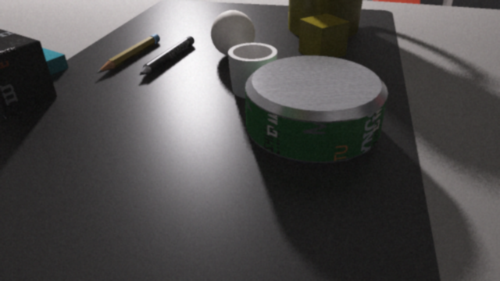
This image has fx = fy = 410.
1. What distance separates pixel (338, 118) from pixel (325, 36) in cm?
15.5 cm
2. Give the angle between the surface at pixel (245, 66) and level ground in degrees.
88°
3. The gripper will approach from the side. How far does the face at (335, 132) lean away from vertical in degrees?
0°
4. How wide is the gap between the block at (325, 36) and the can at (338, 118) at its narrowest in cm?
7.0 cm
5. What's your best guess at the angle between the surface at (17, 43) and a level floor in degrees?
2°
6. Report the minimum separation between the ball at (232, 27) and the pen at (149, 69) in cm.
2.8 cm
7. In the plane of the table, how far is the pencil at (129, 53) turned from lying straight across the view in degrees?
68°
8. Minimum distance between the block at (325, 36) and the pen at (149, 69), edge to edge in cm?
10.1 cm
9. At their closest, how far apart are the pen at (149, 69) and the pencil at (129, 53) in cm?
2.7 cm
